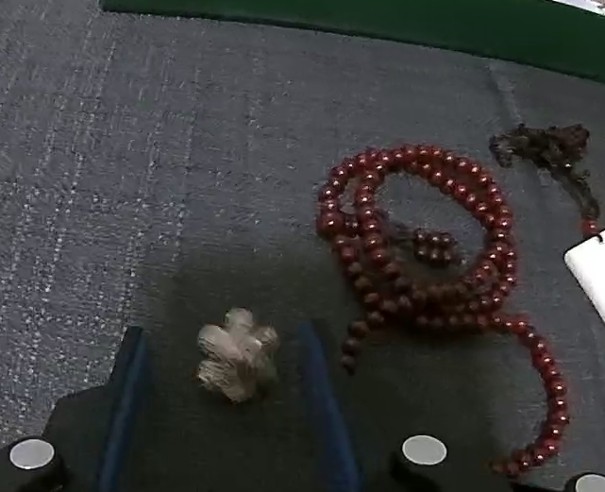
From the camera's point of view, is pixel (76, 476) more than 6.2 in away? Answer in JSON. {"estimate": false}
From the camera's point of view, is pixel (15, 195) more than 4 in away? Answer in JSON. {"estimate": true}
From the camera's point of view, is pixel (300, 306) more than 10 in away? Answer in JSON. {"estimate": false}
